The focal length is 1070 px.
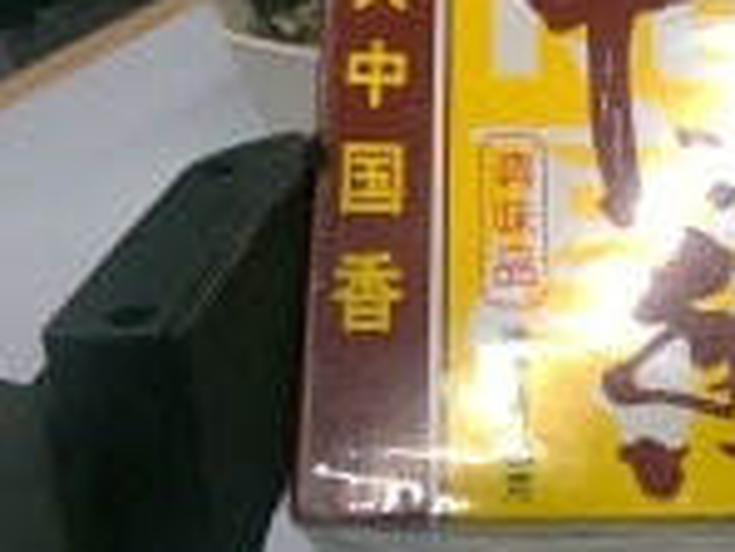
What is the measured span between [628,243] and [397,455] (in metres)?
0.025

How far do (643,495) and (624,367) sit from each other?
10 mm

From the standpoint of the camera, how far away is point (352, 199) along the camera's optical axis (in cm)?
8.9

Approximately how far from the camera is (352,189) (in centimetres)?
9.0

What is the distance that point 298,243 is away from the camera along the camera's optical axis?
8.7 cm

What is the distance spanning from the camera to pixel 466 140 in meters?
0.091

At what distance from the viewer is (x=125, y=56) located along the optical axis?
21.08 inches

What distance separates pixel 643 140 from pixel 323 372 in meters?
0.033

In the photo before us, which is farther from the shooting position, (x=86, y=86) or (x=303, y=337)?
(x=86, y=86)

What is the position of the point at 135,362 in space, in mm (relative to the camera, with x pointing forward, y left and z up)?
(69, 14, -5)

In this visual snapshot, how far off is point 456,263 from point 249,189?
0.67 inches

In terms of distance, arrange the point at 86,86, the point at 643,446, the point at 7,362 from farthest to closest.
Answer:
the point at 86,86 → the point at 7,362 → the point at 643,446

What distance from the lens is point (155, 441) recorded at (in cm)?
7.1

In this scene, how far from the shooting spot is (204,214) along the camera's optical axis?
0.274ft

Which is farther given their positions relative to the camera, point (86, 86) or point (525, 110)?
point (86, 86)

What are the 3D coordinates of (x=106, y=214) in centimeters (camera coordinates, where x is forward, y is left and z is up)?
(41.6, 9.3, 2.3)

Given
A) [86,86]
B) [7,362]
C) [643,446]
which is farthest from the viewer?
[86,86]

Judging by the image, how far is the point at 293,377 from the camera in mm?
86

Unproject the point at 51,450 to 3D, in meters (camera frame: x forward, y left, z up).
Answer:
(0.069, 0.019, -0.011)

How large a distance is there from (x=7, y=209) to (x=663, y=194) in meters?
0.380

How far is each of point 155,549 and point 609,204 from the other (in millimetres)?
43

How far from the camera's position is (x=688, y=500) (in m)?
0.078
